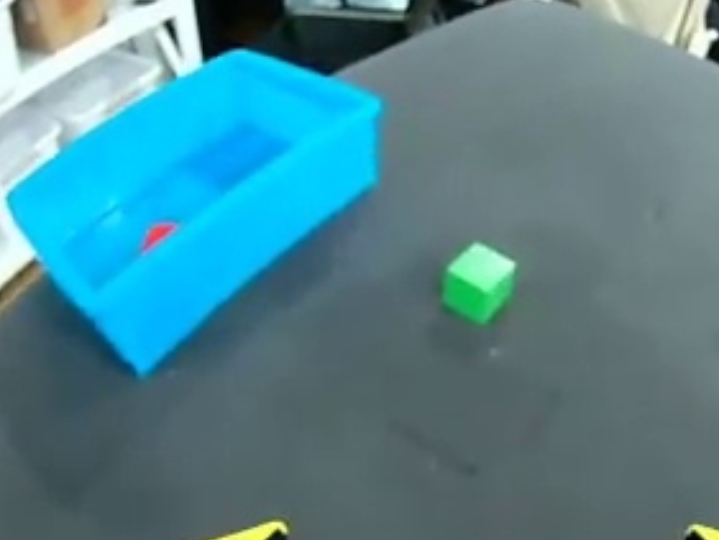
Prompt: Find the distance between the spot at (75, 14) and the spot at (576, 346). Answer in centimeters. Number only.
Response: 136.9

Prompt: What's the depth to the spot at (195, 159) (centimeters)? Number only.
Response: 44.1

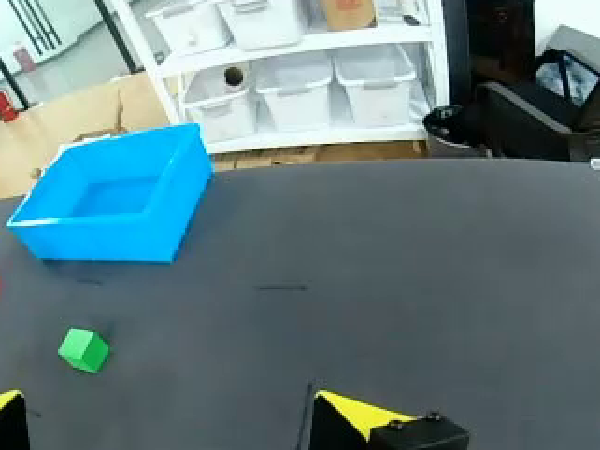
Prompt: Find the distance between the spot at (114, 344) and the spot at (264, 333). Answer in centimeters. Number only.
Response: 14.3

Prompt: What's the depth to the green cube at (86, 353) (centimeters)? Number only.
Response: 29.4

